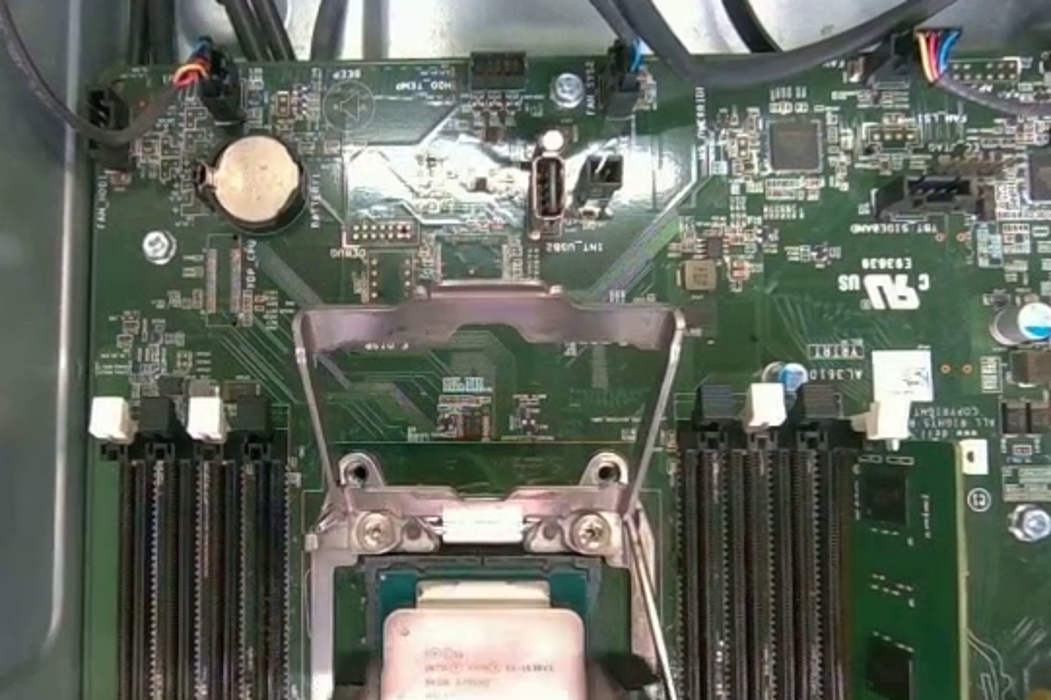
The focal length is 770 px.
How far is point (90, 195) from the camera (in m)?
0.18
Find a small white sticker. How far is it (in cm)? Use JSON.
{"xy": [898, 370], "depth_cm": 17.1}
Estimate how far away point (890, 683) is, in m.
0.15
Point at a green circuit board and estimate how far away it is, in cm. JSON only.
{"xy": [774, 212], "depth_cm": 17.4}
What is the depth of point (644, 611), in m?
0.17
